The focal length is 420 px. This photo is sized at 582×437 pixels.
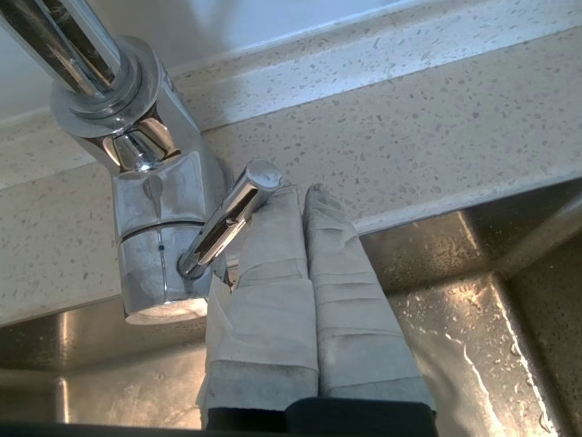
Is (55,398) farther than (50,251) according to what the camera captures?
Yes

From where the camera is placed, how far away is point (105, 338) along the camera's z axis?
347mm

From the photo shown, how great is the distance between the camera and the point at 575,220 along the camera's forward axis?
0.321 meters

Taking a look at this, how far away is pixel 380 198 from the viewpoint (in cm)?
26.8

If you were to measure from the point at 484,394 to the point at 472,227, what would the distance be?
0.672 feet

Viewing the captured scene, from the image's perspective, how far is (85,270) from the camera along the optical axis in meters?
0.266

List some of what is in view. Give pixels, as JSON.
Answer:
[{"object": "lever handle", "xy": [224, 222]}]

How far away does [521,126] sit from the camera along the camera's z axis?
27.6 centimetres

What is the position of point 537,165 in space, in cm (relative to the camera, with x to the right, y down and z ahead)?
(14.7, -3.2, 26.3)

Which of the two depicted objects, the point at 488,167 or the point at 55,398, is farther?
the point at 55,398

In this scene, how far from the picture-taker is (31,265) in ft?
0.890

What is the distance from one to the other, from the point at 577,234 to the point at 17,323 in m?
0.408

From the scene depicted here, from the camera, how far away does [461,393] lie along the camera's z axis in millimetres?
417

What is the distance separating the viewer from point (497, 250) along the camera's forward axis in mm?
379

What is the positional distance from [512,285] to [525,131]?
211mm

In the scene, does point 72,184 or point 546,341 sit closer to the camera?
point 72,184

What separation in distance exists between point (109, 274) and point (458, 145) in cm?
24.0

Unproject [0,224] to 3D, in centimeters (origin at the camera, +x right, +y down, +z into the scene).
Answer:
(-21.2, 0.4, 28.7)
